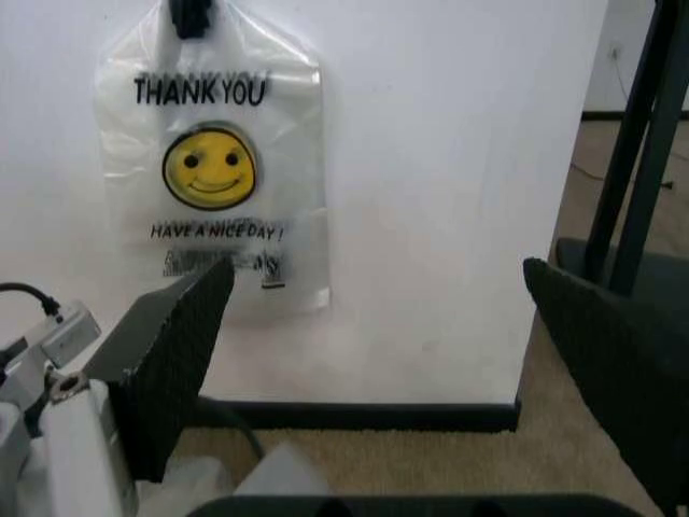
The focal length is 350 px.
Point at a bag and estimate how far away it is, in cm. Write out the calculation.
Position in the image: (209, 110)
Edge pixels: (103, 163), (321, 154)
Apparent size = √((321 - 103)² + (163 - 154)²) = 218 px
Real size ≈ 30.5 cm
Distance from the camera = focal length · real size / apparent size = 350 · 30.5 / 218 = 49.0 cm
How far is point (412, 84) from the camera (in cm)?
45.5
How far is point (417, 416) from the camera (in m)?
0.666
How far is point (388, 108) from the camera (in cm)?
46.7
